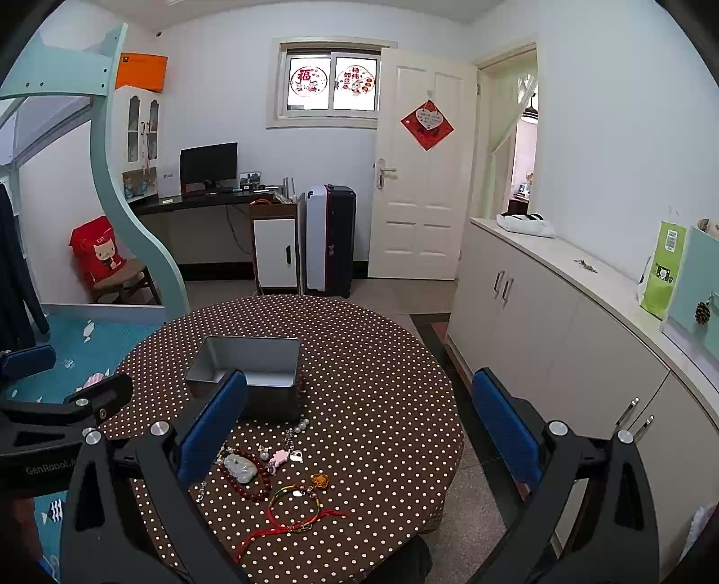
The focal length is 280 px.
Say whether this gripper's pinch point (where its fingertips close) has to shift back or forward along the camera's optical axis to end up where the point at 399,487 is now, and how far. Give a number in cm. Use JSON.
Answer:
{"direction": "forward", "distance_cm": 11.0}

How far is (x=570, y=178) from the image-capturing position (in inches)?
40.86

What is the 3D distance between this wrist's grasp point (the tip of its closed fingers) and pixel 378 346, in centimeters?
33.5

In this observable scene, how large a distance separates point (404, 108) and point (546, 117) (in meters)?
1.091

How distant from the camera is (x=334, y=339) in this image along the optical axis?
469 millimetres

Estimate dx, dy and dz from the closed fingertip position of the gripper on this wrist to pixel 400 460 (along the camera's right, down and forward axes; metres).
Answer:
(0.045, 0.151, 0.141)

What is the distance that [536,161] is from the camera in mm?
1262

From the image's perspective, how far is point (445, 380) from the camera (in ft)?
1.280

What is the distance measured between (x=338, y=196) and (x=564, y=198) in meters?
1.358

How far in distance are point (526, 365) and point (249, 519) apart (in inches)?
38.83

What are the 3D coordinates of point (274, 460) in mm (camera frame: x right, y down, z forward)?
(-90, 180, 251)

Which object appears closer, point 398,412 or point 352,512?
point 352,512

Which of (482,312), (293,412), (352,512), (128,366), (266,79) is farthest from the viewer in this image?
(266,79)

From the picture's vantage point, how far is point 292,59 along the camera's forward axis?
167.7 cm

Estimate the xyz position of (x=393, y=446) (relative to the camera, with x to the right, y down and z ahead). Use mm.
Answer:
(41, 178, 288)

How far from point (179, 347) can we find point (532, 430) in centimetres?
50.7

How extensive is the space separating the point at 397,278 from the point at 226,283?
1.491 m

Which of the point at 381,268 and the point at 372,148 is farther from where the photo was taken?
the point at 381,268

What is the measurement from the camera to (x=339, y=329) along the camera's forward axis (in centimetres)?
49.7

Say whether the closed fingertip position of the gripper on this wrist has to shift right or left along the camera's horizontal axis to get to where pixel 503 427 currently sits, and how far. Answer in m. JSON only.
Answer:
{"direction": "right", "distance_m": 0.048}

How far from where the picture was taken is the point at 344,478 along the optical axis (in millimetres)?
247

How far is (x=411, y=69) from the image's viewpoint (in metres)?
1.634

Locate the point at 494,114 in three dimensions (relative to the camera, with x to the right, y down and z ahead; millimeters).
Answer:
(1149, -1519, 1792)

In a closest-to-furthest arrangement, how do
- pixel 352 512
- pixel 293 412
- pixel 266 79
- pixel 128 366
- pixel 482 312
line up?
1. pixel 352 512
2. pixel 293 412
3. pixel 128 366
4. pixel 482 312
5. pixel 266 79

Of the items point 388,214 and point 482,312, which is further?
point 388,214

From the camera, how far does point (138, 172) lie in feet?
4.924

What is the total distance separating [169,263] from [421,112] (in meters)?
2.015
